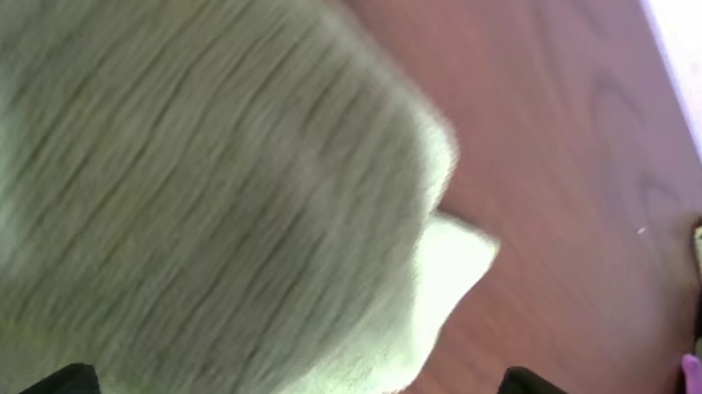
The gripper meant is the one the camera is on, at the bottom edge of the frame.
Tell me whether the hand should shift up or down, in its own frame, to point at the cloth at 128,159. up
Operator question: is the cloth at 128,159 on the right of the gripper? no
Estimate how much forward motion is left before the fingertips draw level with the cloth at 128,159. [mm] 16 mm
